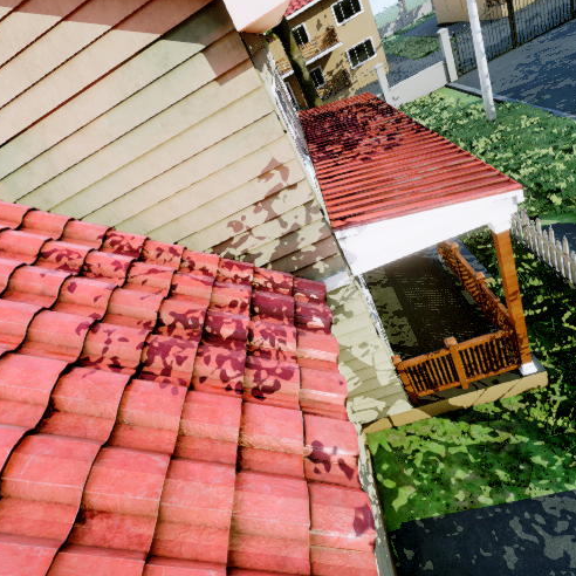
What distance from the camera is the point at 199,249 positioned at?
446cm

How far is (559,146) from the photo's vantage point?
11.0 metres

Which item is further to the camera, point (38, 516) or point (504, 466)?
point (504, 466)

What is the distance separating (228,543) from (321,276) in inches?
124

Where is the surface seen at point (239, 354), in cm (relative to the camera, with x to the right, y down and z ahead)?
(-42, 56, 318)

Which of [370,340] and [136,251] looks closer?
[136,251]

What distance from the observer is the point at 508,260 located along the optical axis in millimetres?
4789

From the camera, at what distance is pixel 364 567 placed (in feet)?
7.37

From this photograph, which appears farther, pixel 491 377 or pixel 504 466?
pixel 491 377

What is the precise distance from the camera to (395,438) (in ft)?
20.9

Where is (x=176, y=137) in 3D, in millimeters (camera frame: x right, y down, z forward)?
(-1150, -1538, 3749)

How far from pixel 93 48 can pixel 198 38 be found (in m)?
0.97

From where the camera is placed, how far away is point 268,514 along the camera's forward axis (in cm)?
222

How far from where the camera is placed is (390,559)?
15.7 ft

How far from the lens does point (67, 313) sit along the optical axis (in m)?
3.03

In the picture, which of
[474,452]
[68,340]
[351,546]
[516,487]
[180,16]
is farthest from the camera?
[474,452]

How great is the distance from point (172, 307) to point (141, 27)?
2.49 metres

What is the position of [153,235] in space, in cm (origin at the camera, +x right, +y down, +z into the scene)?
(-160, -62, 435)

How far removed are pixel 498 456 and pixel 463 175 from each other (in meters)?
3.96

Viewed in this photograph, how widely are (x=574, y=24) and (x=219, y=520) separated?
2558 cm

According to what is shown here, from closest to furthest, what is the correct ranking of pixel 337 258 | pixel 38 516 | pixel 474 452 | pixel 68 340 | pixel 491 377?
pixel 38 516
pixel 68 340
pixel 337 258
pixel 474 452
pixel 491 377

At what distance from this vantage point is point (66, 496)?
1.96m

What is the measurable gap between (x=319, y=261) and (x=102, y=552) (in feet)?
11.5
